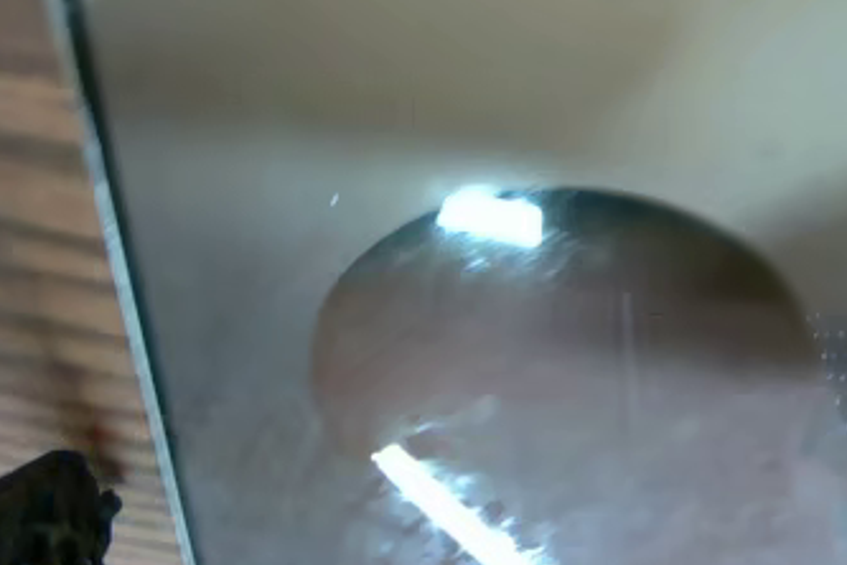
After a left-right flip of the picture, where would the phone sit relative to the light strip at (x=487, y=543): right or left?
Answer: Left.
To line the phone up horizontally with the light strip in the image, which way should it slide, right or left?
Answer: Left.
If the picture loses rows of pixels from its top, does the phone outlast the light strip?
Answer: No.
